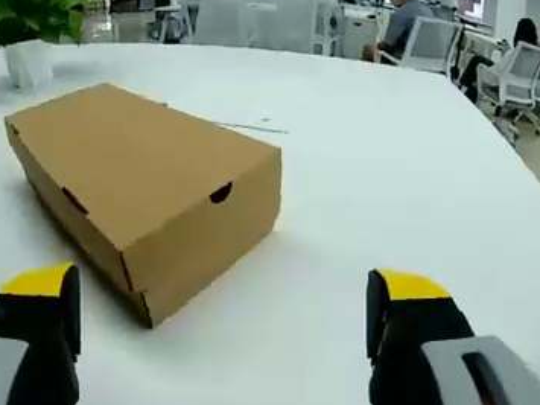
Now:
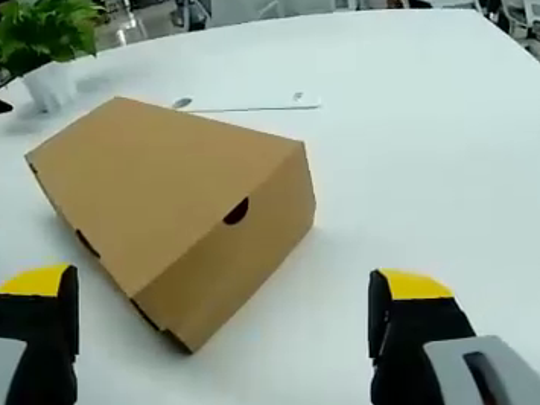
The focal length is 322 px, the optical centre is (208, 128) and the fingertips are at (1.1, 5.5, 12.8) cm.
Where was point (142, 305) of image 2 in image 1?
[127, 261]
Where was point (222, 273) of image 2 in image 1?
[197, 249]
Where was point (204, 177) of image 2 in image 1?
[192, 161]
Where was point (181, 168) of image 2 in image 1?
[171, 151]
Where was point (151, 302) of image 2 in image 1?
[133, 261]
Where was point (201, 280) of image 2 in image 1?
[180, 250]
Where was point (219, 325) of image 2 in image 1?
[183, 302]
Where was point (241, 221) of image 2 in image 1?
[222, 202]
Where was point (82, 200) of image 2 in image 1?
[70, 162]
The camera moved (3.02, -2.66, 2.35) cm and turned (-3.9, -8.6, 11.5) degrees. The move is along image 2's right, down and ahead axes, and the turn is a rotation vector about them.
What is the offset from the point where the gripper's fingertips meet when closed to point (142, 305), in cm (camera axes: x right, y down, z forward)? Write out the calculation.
Match in image 1: (127, 261)
Lens distortion: too large to triangulate
Estimated depth: about 15.0 cm
Right of the camera: about -3.5 cm
Down from the camera: about 9.4 cm
Offset = (right, down, depth) - fingertips = (-3.5, 9.4, 15.0) - (1.1, 5.5, 12.8) = (-4.6, 3.9, 2.2) cm
Between the fingers? no
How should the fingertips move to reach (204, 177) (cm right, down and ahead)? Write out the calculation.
Match in image 1: (192, 161)
Lens distortion: small
With the camera's turn undone = (192, 161) rotated by (3.9, 8.6, -11.5) degrees = (245, 137)
Parallax in x = 245 - 204 = 41 px
Pixels from centre = 245 - 208 = 37 px
Depth = (focal length * move right - pixels from centre * move ahead) / parallax = (322 * 3.02 - 37 * 2.35) / 41 = (972.44 - 86.95) / 41 = 885.49 / 41 = 21.6 cm
Right of the camera = (x - centre x) * depth / focal length = (204 - 208) * 21.6 / 322 = -0.3 cm
Down from the camera = (y - centre y) * depth / focal length = (177 - 128) * 21.6 / 322 = 3.3 cm
Offset = (right, down, depth) - fingertips = (-0.3, 3.3, 21.6) - (1.1, 5.5, 12.8) = (-1.4, -2.2, 8.8) cm
Between the fingers? no
